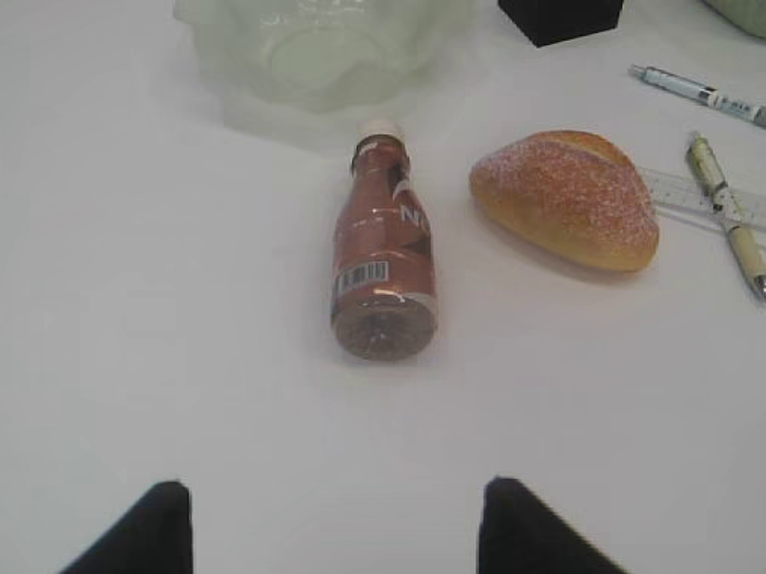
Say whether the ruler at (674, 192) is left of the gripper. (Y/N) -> N
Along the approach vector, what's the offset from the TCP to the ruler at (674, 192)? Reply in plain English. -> Still 37.7 cm.
